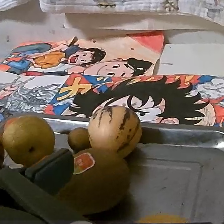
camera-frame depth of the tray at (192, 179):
22.3 cm
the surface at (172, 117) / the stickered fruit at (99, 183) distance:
15.6 cm
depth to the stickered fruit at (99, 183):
18.8 cm
